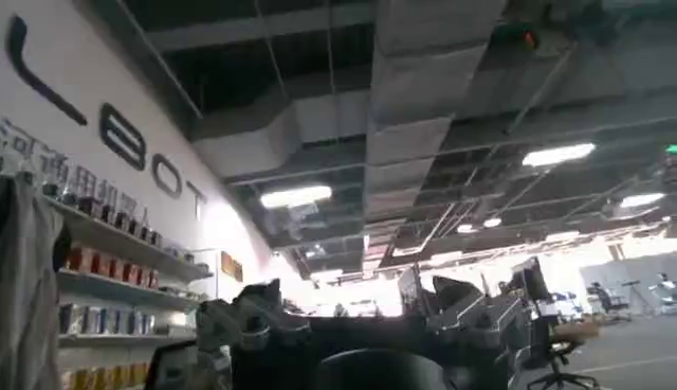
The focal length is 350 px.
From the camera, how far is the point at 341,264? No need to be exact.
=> The point at 341,264 sits about 854 mm away.
